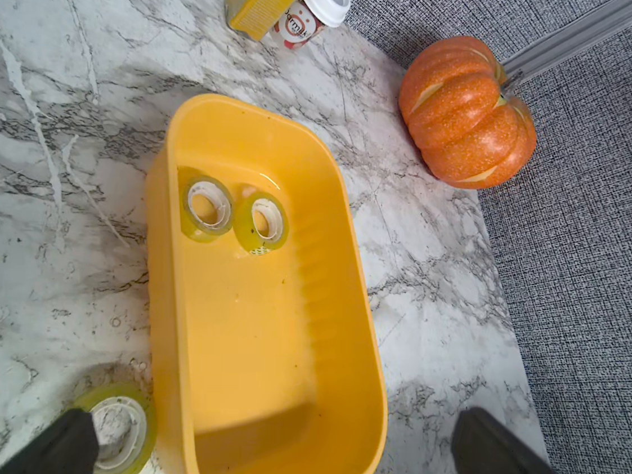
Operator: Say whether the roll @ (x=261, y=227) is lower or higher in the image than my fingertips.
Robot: In the image, the roll @ (x=261, y=227) appears higher than the fingertips.
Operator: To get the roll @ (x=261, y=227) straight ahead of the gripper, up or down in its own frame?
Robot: For pointing at the roll @ (x=261, y=227), the required vertical shift in the gripper's frame is down.
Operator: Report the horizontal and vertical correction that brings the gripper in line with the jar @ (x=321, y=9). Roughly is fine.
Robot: Move the gripper 2 in to the right and 3 in up.
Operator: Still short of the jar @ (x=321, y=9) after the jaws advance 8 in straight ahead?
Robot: Yes
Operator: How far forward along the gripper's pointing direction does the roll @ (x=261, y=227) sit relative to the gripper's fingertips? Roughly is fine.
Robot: About 9 in, forward only.
